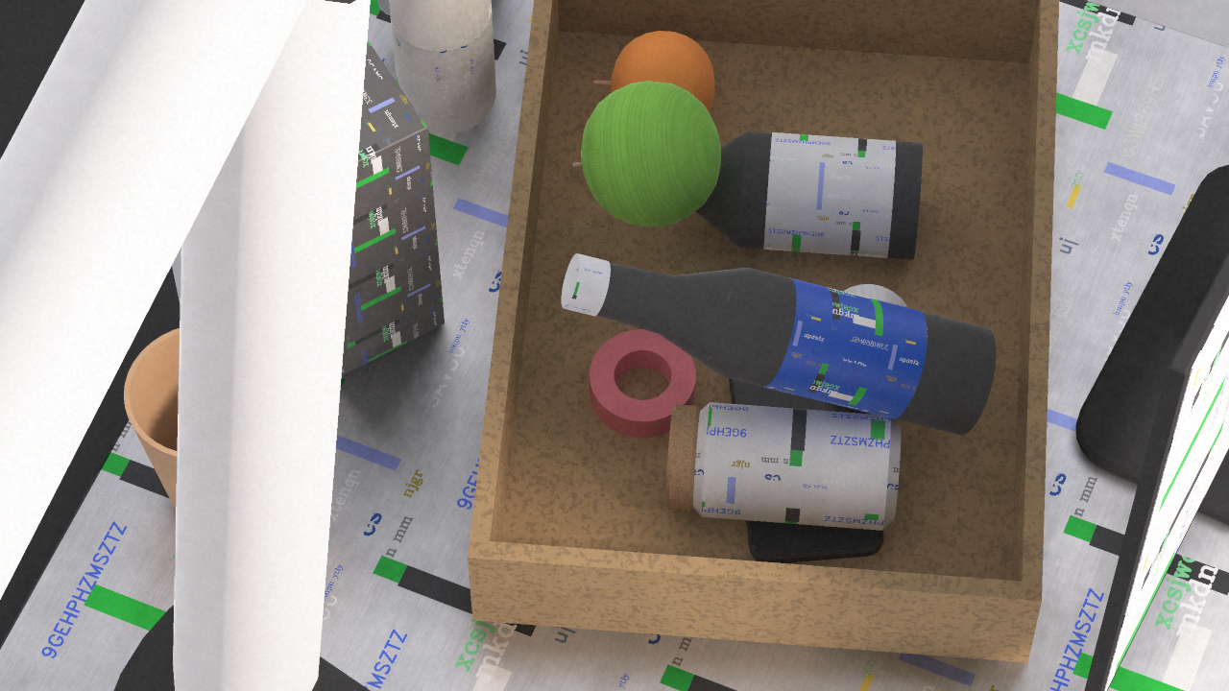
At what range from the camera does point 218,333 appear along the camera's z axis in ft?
4.825

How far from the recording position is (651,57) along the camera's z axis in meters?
2.058

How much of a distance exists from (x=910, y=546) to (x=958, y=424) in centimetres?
7.9

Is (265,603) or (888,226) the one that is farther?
(888,226)

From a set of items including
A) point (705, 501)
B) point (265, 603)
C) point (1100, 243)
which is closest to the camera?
point (265, 603)

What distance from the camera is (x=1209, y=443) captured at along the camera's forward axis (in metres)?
1.781

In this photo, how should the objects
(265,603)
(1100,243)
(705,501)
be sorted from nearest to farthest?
(265,603) → (705,501) → (1100,243)

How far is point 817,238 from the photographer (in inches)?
79.73

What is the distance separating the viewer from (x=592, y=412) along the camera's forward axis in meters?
2.014

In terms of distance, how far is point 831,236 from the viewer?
202.3 cm

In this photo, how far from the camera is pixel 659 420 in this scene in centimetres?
199.1

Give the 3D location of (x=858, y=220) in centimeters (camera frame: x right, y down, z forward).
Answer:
(13.7, -7.0, 201.5)

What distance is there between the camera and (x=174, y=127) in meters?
1.232

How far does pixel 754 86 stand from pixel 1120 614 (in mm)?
509

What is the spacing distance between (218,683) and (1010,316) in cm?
58.3

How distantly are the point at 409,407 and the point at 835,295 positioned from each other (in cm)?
26.1

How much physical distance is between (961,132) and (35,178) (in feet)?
3.194

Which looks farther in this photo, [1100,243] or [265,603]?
[1100,243]

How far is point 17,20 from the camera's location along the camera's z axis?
248.6cm

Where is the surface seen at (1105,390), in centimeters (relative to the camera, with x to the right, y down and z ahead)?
(27.4, 2.5, 201.2)

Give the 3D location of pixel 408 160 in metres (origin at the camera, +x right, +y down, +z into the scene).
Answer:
(-0.108, -0.097, 1.888)

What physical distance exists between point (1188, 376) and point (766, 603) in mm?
413
